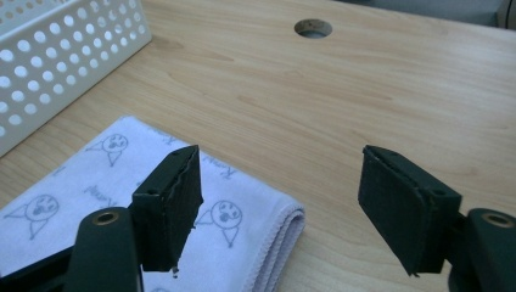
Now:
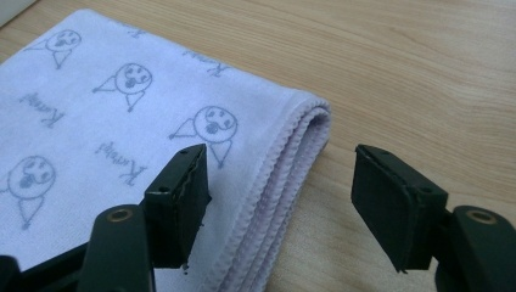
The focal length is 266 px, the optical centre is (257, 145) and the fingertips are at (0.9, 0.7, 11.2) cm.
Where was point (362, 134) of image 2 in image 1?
[330, 217]
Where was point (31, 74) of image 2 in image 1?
[91, 170]
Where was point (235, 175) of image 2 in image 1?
[241, 254]
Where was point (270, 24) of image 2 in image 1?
[265, 124]
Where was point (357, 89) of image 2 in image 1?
[327, 181]
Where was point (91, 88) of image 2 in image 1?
[136, 182]
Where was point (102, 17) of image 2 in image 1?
[144, 126]
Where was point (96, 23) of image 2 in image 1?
[139, 131]
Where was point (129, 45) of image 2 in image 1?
[164, 150]
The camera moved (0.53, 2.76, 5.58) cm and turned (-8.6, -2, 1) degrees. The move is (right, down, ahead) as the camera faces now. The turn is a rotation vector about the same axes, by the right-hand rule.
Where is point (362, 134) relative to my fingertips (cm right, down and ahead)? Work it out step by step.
In image 1: (330, 217)
Lens distortion: small
Without the rotation = (330, 217) rotated by (8.6, 2, -1) degrees = (339, 175)
Parallax in y = 175 − 134 = 41 px
Pixels from centre = 175 − 145 = 30 px
Depth = (focal length × move down − pixels from centre × move ahead) / parallax = (266 × 2.76 − 30 × 5.58) / 41 = (734.16 − 167.4) / 41 = 566.76 / 41 = 13.8 cm
Right of the camera = (x − centre x) × depth / focal length = (362 − 257) × 13.8 / 266 = 5.4 cm
Down from the camera = (y − centre y) × depth / focal length = (134 − 145) × 13.8 / 266 = -0.6 cm
Offset = (right, down, depth) − fingertips = (5.4, -0.6, 13.8) − (0.9, 0.7, 11.2) = (4.5, -1.3, 2.6) cm
Between the fingers? no
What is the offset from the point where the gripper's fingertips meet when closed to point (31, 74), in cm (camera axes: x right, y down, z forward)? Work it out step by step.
In image 1: (91, 170)
Lens distortion: small
Without the rotation = (91, 170) rotated by (8.6, 2, -1) degrees = (104, 133)
Parallax in x = 104 − 31 = 73 px
Pixels from centre = 104 − 257 = -153 px
Depth = (focal length × move right − pixels from centre × move ahead) / parallax = (266 × 0.53 − (-153) × 5.58) / 73 = (140.98 − (-853.74)) / 73 = 994.72 / 73 = 13.6 cm
Right of the camera ≈ -11.7 cm
Down from the camera ≈ -3.7 cm
Offset = (right, down, depth) − fingertips = (-11.7, -3.7, 13.6) − (0.9, 0.7, 11.2) = (-12.6, -4.4, 2.4) cm
Between the fingers? no
